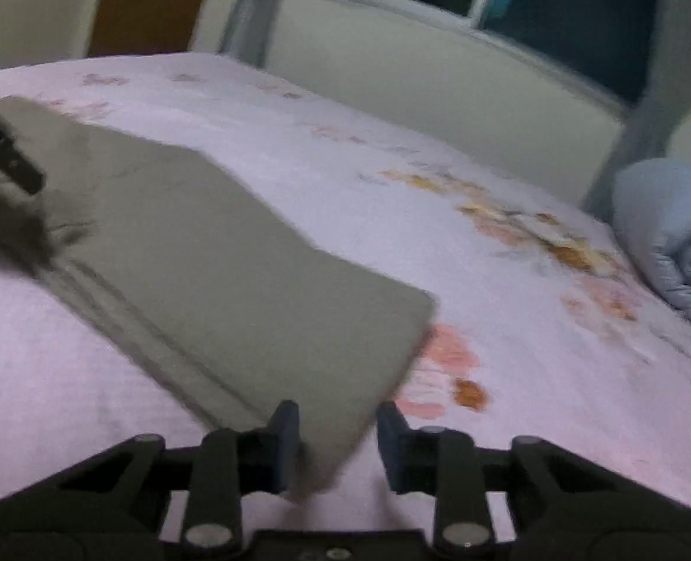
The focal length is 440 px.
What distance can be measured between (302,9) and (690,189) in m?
1.634

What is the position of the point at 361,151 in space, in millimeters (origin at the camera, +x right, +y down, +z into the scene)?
(27, -225, 737)

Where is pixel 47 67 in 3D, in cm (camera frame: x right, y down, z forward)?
(-66.9, -49.6, 72.8)

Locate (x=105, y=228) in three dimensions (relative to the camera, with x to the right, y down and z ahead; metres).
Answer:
(-0.176, -0.041, 0.285)

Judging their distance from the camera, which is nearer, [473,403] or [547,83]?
[473,403]

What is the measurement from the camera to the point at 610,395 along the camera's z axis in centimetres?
34.3

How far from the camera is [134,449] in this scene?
8.2cm

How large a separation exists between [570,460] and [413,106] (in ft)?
5.723

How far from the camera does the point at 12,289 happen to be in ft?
0.688

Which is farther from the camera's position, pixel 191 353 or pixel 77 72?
pixel 77 72

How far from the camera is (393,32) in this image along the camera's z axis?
1.563m

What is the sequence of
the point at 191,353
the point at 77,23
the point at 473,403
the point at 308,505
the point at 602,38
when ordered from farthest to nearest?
1. the point at 77,23
2. the point at 602,38
3. the point at 473,403
4. the point at 191,353
5. the point at 308,505

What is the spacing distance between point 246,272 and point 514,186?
91.7 cm

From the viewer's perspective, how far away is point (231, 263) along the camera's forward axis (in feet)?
0.964

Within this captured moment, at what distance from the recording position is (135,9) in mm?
1789

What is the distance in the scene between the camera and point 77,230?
27.1cm

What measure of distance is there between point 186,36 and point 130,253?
201.9 cm

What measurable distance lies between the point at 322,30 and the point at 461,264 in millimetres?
1589

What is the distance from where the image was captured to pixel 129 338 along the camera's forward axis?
0.692ft

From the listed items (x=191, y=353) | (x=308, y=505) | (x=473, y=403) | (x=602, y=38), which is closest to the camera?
(x=308, y=505)

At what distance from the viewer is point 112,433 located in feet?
0.539

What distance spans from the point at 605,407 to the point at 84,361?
0.392 m

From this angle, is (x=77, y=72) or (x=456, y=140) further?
(x=456, y=140)
